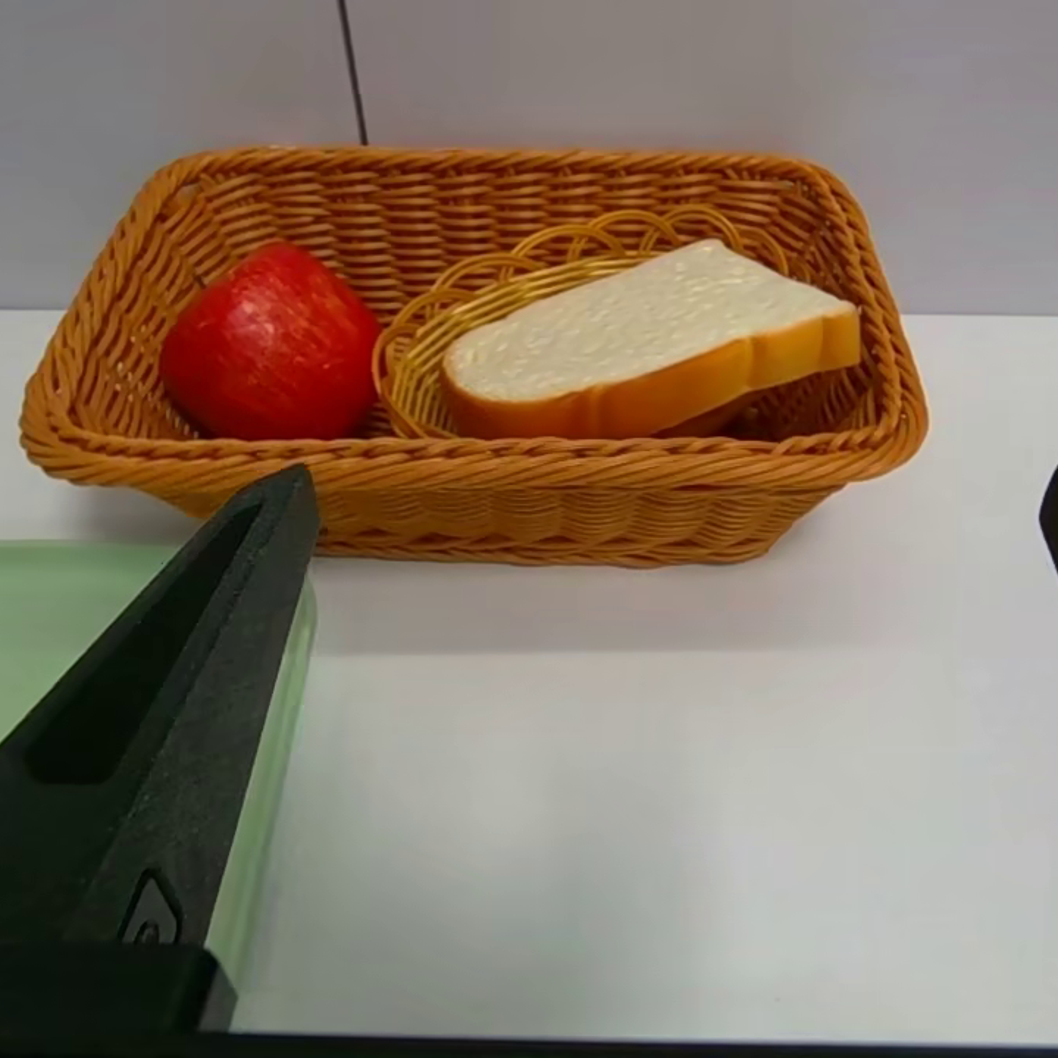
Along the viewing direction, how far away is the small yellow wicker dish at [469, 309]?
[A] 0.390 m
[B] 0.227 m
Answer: [A] 0.390 m
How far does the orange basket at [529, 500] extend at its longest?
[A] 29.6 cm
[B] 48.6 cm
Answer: [A] 29.6 cm
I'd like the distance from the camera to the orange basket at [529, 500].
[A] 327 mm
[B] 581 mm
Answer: [A] 327 mm
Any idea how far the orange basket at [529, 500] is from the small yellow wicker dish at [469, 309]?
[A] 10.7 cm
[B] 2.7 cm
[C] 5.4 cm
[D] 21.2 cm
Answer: [A] 10.7 cm
